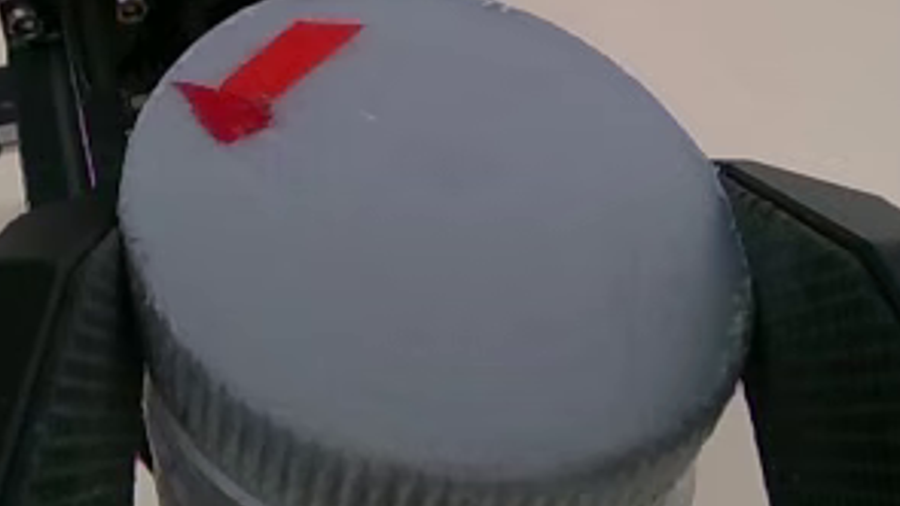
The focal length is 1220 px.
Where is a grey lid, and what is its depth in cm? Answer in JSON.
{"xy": [443, 303], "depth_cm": 8.4}
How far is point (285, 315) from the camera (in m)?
0.08
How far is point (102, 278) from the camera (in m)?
0.08
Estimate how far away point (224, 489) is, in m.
0.08
